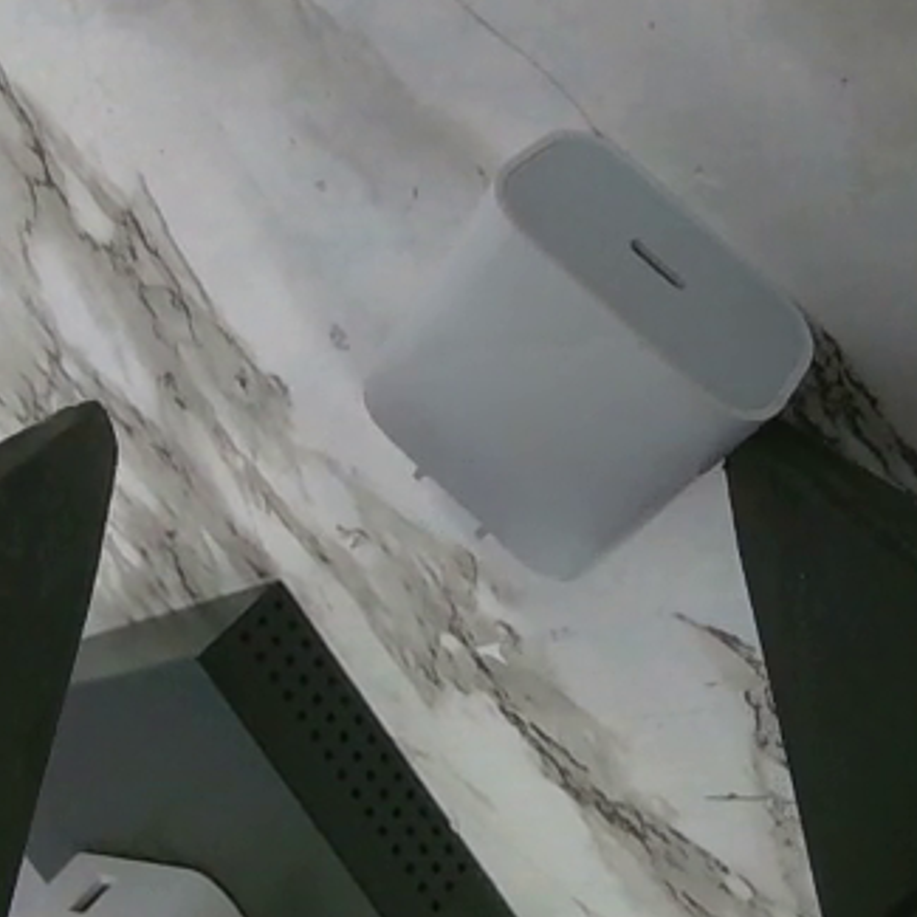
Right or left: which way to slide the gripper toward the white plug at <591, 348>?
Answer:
right
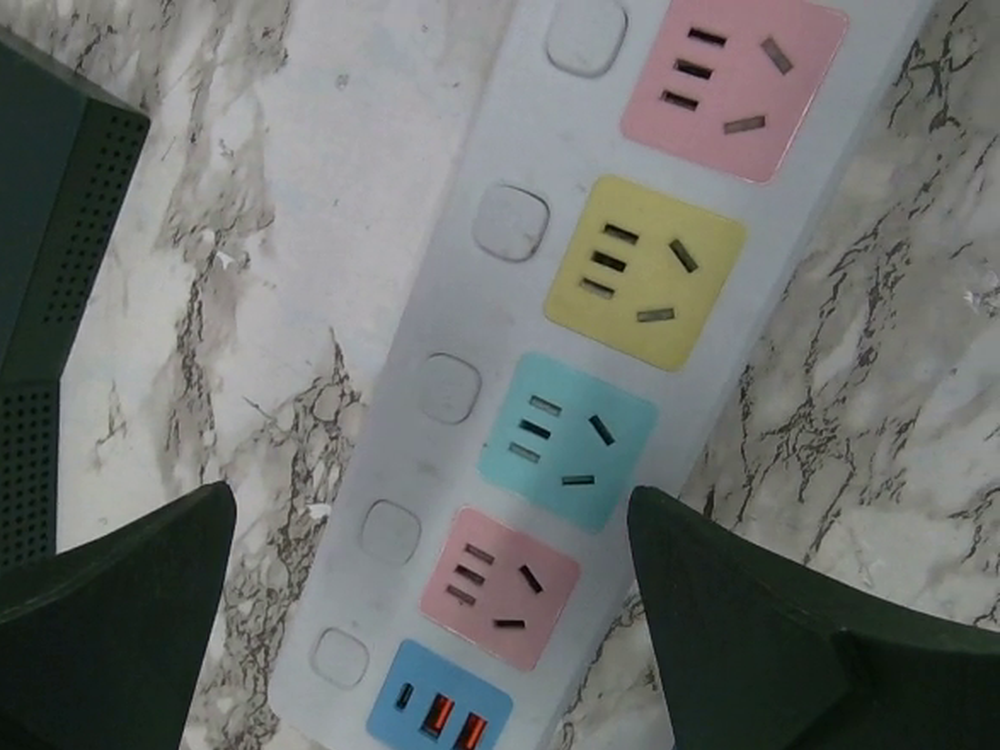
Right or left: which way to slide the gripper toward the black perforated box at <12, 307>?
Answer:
left
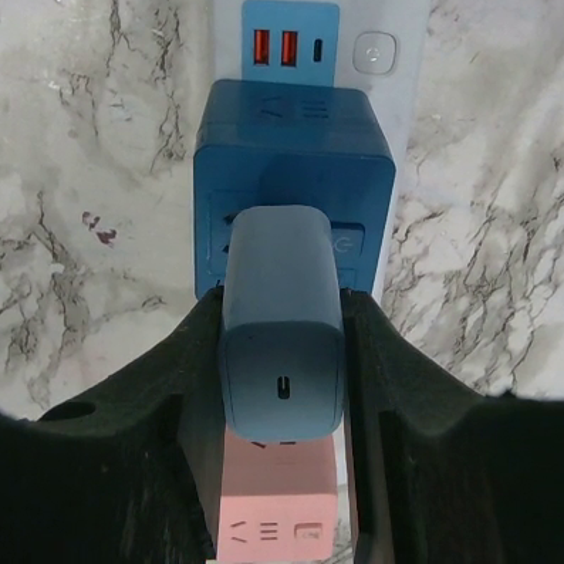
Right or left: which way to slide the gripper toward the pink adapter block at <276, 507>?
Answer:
left
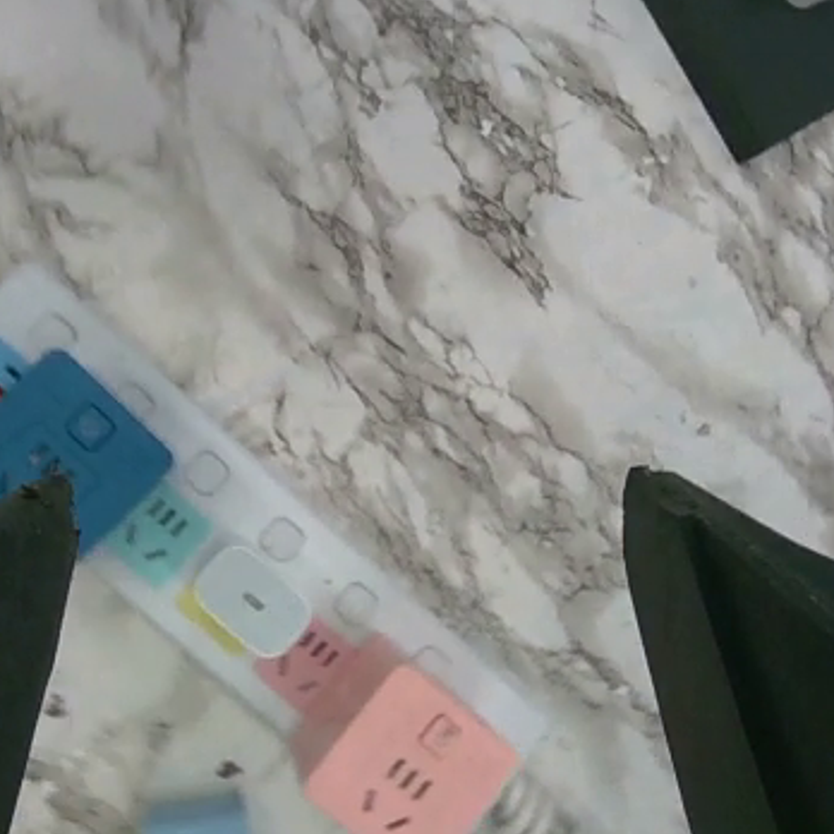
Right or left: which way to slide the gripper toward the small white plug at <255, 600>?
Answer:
left
